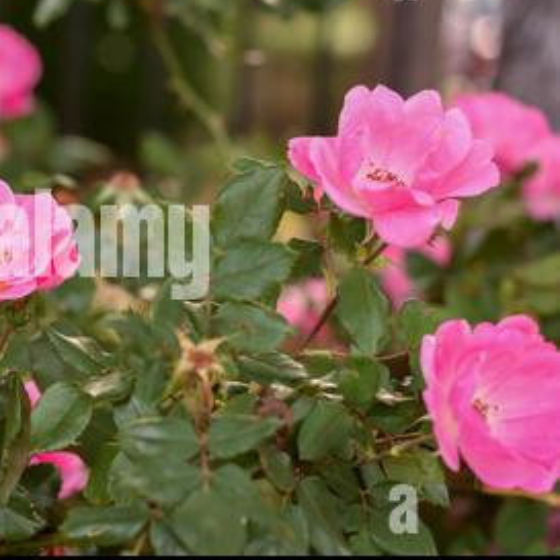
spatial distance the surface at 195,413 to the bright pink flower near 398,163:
12.2 centimeters
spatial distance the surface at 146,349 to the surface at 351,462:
10.1 centimeters
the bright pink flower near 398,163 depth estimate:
89.7 centimeters
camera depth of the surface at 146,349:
84.8 centimeters
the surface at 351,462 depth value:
90.6 centimeters
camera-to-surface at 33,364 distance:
90.9 centimeters
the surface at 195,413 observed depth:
84.3 centimeters
